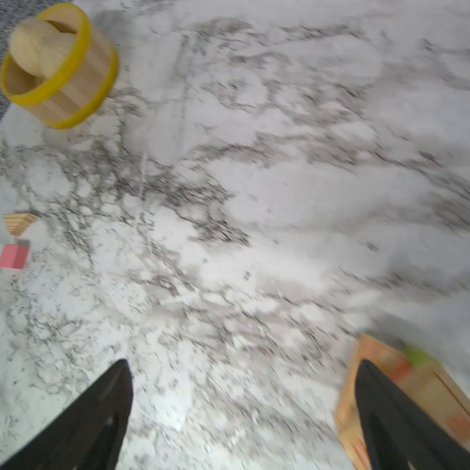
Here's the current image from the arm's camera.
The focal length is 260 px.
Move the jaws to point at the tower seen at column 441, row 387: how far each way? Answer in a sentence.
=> Relative to where the gripper currently aims, the tower seen at column 441, row 387 lies 9.3 centimeters to the right and 3.1 centimeters down.
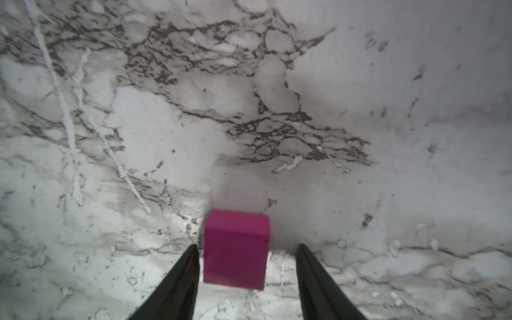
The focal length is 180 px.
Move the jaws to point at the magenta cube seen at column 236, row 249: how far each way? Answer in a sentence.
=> Relative to where the gripper currently aims, the magenta cube seen at column 236, row 249 lies 0.4 centimeters to the left and 1.3 centimeters up.
